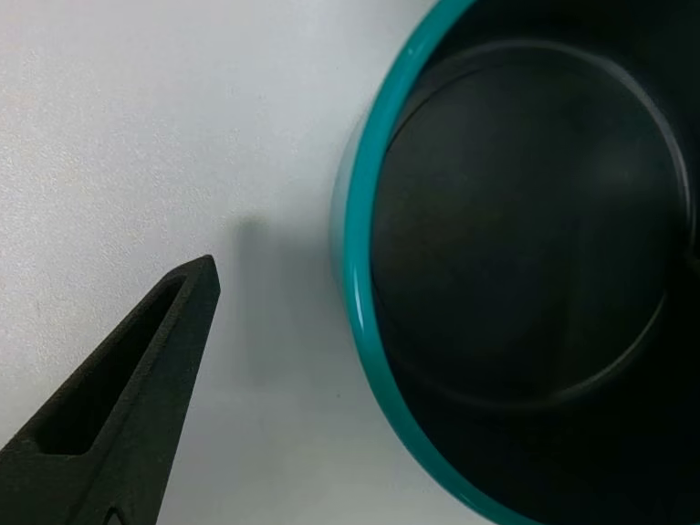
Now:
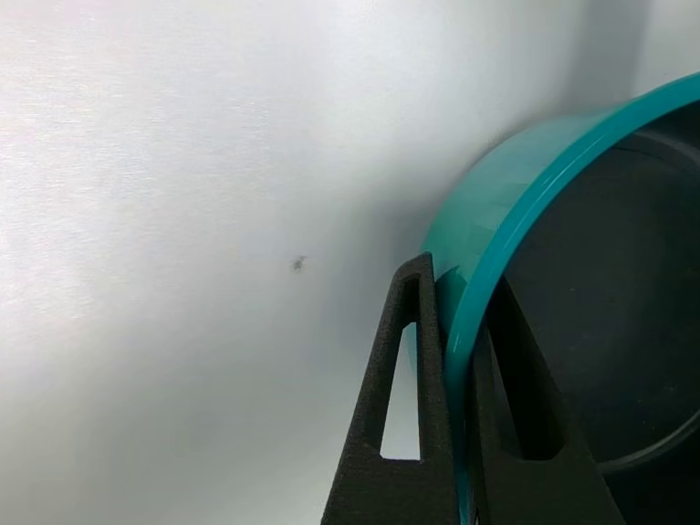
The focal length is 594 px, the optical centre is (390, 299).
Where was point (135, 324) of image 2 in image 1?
[14, 368]
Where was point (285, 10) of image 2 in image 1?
[176, 19]
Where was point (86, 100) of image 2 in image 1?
out of view
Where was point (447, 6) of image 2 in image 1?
[356, 16]
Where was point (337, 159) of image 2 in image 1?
[240, 180]
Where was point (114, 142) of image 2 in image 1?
out of view
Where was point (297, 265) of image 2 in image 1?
hidden
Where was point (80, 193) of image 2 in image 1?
out of view
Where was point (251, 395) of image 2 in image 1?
hidden
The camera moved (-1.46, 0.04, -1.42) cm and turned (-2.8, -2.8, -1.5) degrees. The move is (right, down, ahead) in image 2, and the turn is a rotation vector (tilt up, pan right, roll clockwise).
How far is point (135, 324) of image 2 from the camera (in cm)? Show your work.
In image 1: (14, 368)
Lens distortion: small
Corrected for the turn = (14, 368) rotated by (2.8, 2.8, 1.5) degrees = (54, 328)
Shift in x = 54 - 135 = -81 px
Pixels from centre = 54 - 390 = -336 px
Depth = (focal length * move right - pixels from centre * move ahead) / shift = (594 * (-1.46) - (-336) * (-1.42)) / (-81) = (-867.24 - 477.12) / (-81) = -1344.36 / (-81) = 16.6 cm
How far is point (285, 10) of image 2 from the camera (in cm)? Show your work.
In image 1: (176, 19)
Lens distortion: small
Corrected for the turn = (176, 19) rotated by (2.8, 2.8, 1.5) degrees = (211, -18)
Shift in x = 211 - 285 = -74 px
Pixels from centre = 211 - 390 = -179 px
Depth = (focal length * move right - pixels from centre * move ahead) / shift = (594 * (-1.46) - (-179) * (-1.42)) / (-74) = (-867.24 - 254.18) / (-74) = -1121.42 / (-74) = 15.2 cm
